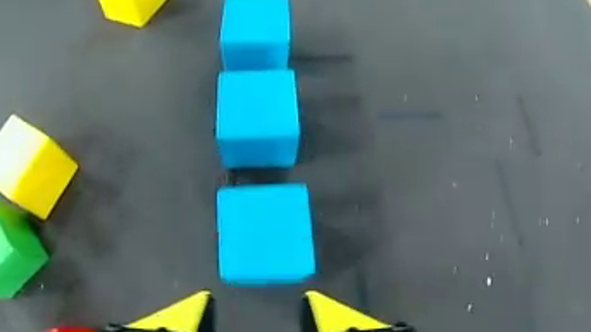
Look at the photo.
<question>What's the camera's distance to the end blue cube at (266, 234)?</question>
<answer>11.4 cm.</answer>
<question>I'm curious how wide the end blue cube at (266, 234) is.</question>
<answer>3.0 cm.</answer>
